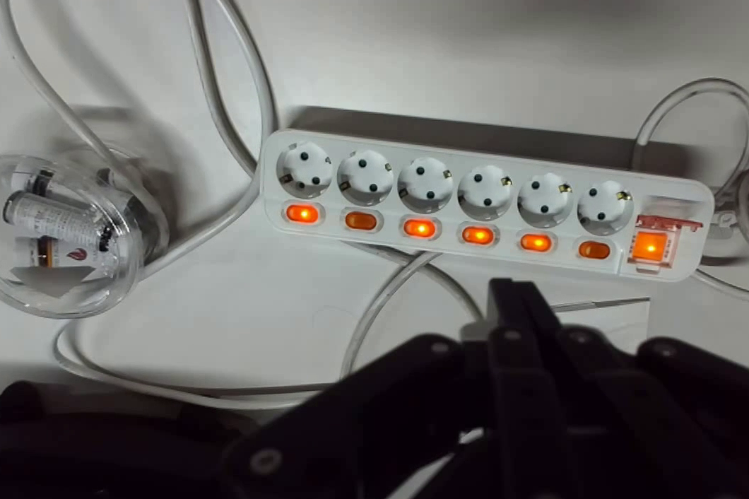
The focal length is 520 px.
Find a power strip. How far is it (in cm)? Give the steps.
Pixel: (449, 225)
Opposite edges: (263, 176), (707, 236)
Apparent size = √((707 - 263)² + (236 - 176)²) = 448 px
Real size ≈ 31.4 cm
Depth = focal length × real size / apparent size = 520 × 31.4 / 448 = 36.4 cm
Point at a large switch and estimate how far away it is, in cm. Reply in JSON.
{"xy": [651, 245], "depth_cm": 37.1}
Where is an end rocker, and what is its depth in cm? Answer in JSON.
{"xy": [302, 213], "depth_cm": 37.0}
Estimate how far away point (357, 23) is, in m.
0.356
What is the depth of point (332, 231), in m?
0.375
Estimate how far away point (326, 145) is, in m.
0.355
